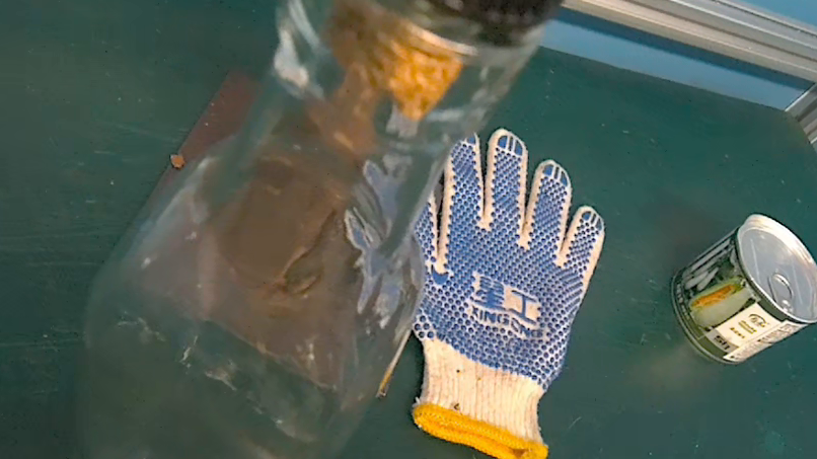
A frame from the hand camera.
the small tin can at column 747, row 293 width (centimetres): 9
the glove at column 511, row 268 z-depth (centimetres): 40
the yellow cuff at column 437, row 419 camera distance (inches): 13
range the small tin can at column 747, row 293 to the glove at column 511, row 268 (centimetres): 15
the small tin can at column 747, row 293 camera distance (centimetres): 41
